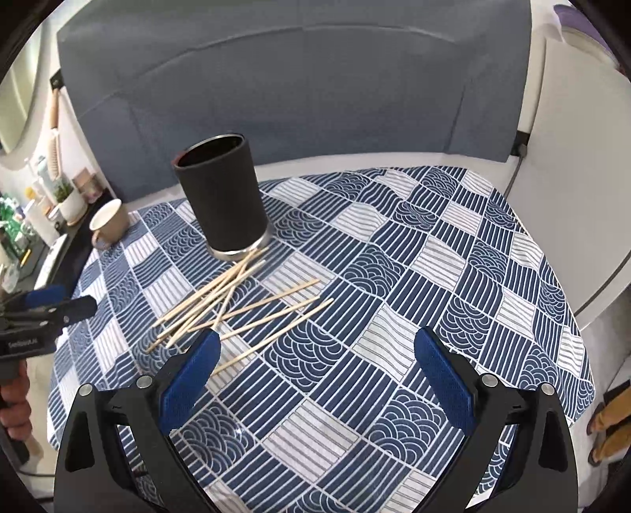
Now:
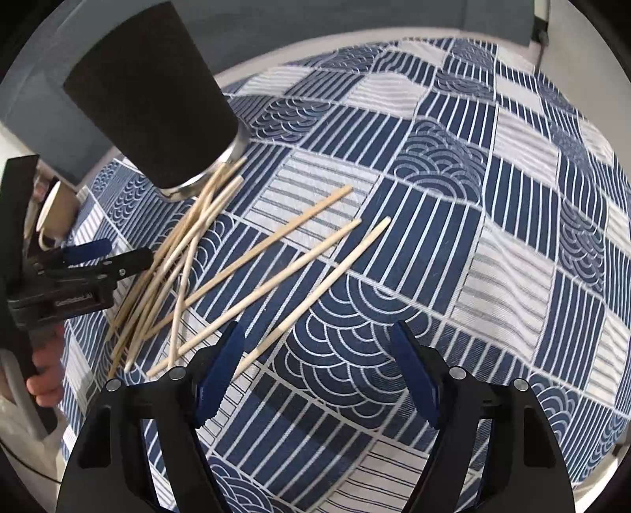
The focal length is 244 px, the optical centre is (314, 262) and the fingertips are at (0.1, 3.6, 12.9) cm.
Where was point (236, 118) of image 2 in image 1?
[266, 218]
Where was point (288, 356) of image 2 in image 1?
[272, 352]
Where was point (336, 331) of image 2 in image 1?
[296, 344]
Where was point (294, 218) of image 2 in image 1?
[287, 289]
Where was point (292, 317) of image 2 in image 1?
[277, 334]
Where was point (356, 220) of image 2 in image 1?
[317, 297]
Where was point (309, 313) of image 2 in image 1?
[286, 334]
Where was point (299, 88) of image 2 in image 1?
[308, 203]
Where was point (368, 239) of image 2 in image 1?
[320, 306]
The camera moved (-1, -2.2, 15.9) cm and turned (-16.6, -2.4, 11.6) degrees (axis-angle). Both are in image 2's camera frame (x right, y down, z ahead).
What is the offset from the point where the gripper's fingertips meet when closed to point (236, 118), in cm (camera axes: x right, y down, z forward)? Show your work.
Same point in image 1: (266, 218)
Lens distortion: too large to triangulate
Depth ≈ 19.3 cm
Right of the camera ≈ -7.5 cm
Down from the camera ≈ -13.7 cm
Offset = (right, down, depth) − fingertips = (-7.5, -13.7, 19.3) − (0.1, 3.6, 12.9) = (-7.6, -17.3, 6.4) cm
Is that point where the fingertips would close? no
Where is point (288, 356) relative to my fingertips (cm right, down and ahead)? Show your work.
Same point in image 1: (272, 352)
Lens distortion: too large to triangulate
Depth ≈ 12.7 cm
Right of the camera ≈ -1.5 cm
Down from the camera ≈ 5.2 cm
Offset = (right, down, depth) − fingertips = (-1.5, 5.2, 12.7) − (0.1, 3.6, 12.9) = (-1.6, 1.6, -0.2) cm
Is that point where the fingertips would close? maybe
